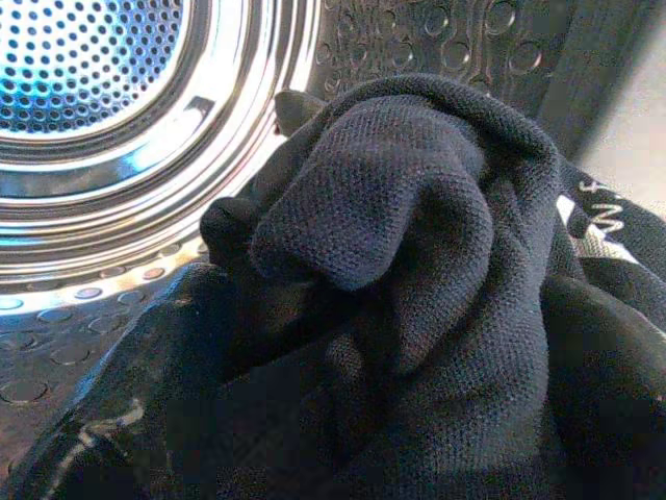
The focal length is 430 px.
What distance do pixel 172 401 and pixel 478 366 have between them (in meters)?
0.05

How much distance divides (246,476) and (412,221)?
5.6 centimetres

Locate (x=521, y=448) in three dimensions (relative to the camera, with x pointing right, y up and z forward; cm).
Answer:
(2.7, -3.0, 6.3)

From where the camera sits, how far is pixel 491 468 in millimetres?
61

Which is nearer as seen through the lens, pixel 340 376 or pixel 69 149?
pixel 340 376

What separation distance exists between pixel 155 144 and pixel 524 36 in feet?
1.35

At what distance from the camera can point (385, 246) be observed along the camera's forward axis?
0.205 ft

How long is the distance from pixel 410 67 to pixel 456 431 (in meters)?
0.36

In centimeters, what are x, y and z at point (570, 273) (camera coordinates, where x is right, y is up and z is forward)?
(5.1, -0.5, 9.3)

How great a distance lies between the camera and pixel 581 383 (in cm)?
7.1

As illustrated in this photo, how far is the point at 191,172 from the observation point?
0.50 meters

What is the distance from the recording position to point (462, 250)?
0.06m

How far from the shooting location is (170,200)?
0.49 m

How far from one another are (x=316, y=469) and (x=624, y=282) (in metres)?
0.08

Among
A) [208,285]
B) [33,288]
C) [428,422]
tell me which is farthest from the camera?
[33,288]

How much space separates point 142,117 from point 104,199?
0.10m

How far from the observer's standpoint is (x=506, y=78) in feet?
0.83

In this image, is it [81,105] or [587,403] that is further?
[81,105]

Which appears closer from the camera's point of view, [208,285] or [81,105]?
[208,285]

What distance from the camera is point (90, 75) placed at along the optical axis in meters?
0.44

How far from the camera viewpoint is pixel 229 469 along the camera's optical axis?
7.6cm

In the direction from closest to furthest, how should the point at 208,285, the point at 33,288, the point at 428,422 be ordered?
the point at 428,422
the point at 208,285
the point at 33,288

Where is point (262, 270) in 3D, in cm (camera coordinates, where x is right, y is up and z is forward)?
(-1.3, -0.3, 7.0)
